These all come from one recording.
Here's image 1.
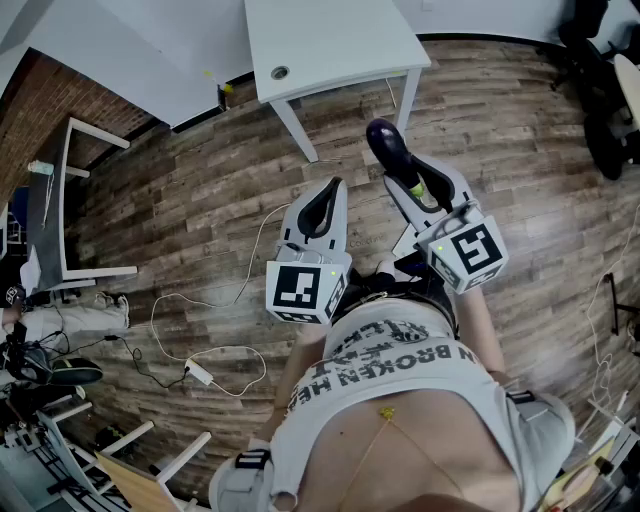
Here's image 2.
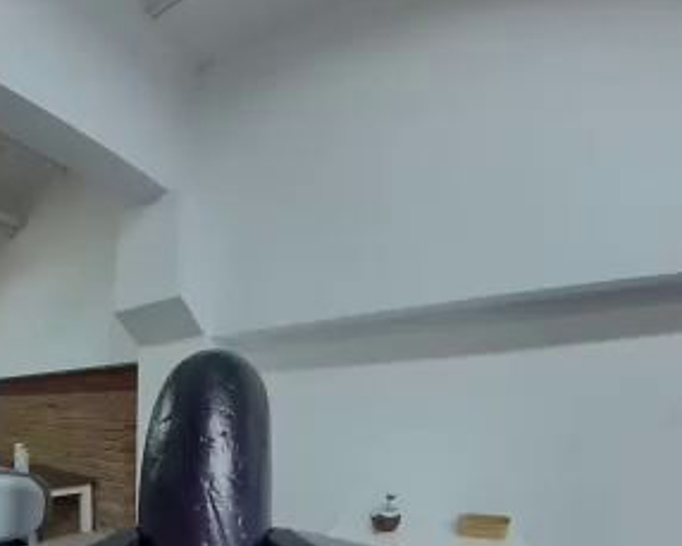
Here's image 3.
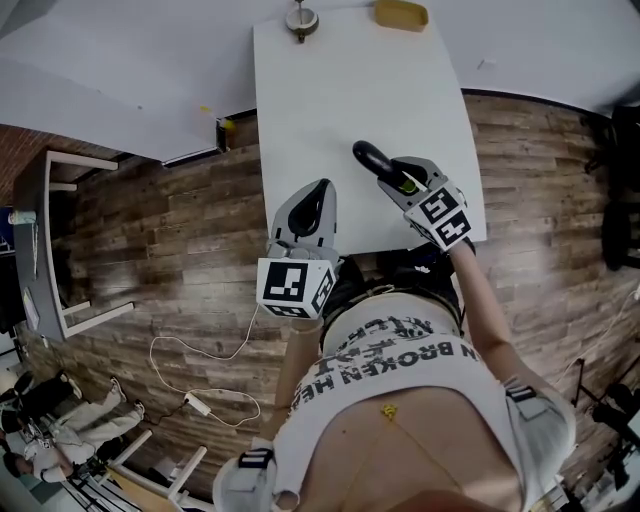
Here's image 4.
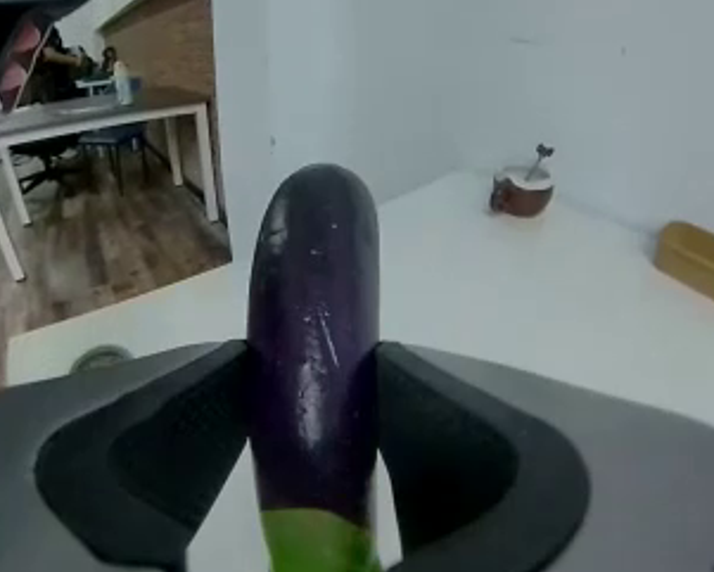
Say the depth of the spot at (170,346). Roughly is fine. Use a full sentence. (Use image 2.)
Relative to the camera, the spot at (170,346) sits at a depth of 5 feet.
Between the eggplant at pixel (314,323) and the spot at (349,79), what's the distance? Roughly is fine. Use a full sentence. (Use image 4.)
A straight line from the eggplant at pixel (314,323) to the spot at (349,79) would be 3 feet long.
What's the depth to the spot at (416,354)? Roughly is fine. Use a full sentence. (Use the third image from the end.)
As far as I can tell, the spot at (416,354) is 4 feet from the camera.
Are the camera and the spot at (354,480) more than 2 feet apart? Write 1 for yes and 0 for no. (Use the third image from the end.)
1
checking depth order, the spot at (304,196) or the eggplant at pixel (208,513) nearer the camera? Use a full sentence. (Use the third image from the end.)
Of the spot at (304,196) and the eggplant at pixel (208,513), nearest the camera position is the eggplant at pixel (208,513).
